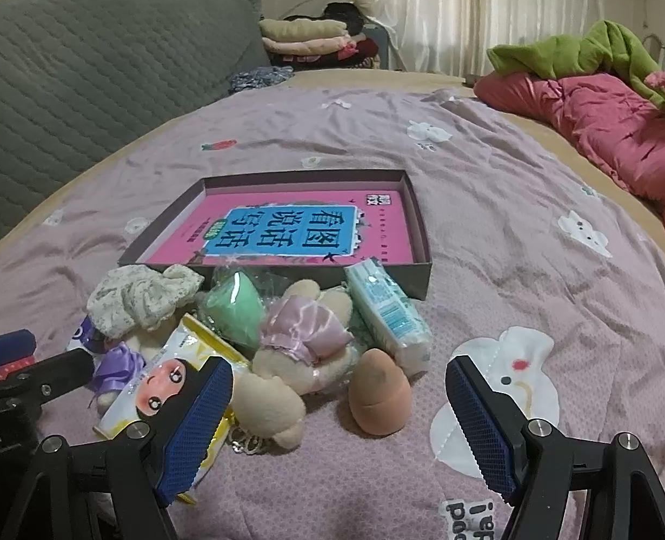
> depth from camera for the spot at (364, 517)
A) 0.298 m B) 0.150 m C) 0.595 m D) 1.187 m
B
> Looking at this photo, what's the depth of the spot at (190, 429)?
A) 0.175 m B) 0.080 m C) 0.383 m
B
> Depth reading at the spot at (550, 132)?
A) 2.065 m B) 0.752 m C) 1.246 m
B
> Quick one: depth of the spot at (305, 97)?
A) 0.324 m B) 0.903 m C) 0.642 m D) 0.456 m
B
